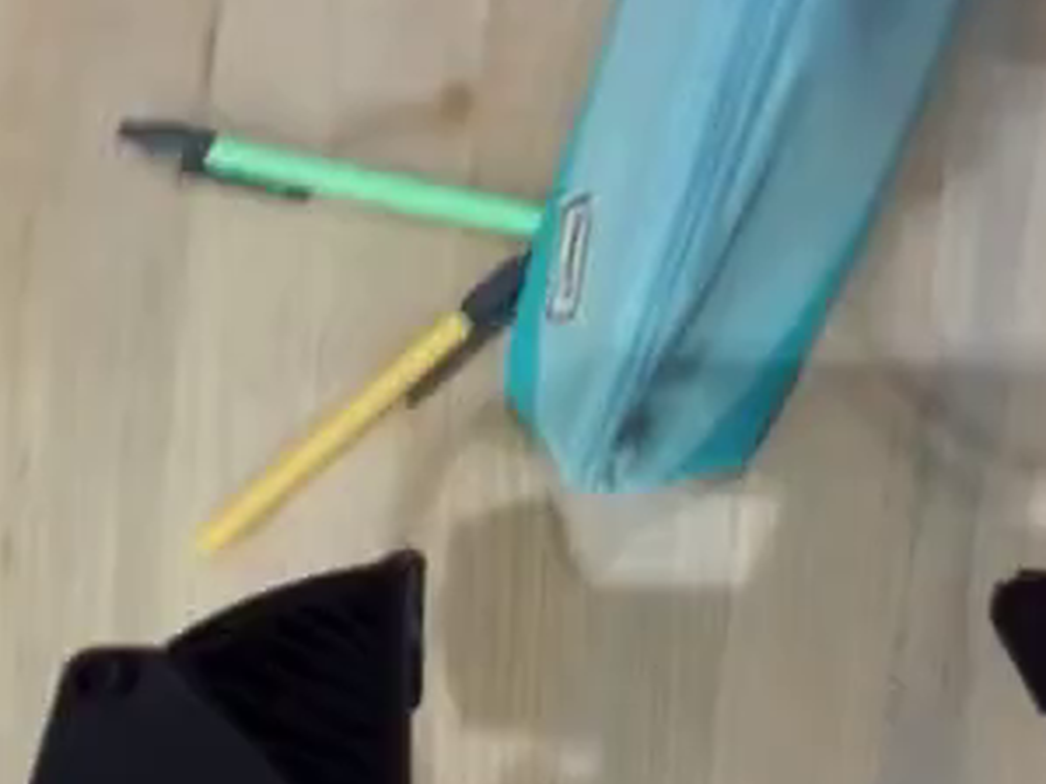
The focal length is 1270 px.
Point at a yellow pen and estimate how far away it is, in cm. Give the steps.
Position in the image: (439, 351)
Endpoints: (204, 555), (523, 277)
Size in pixels = √((523 - 204)² + (555 - 277)²) = 423 px
Physical size ≈ 13.4 cm
Depth = focal length × physical size / size in pixels = 1270 × 13.4 / 423 = 40.2 cm
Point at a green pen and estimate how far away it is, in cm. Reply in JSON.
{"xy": [281, 173], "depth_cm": 40.0}
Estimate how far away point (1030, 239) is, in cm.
35.4
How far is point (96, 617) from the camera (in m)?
0.423
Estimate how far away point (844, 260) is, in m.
0.342
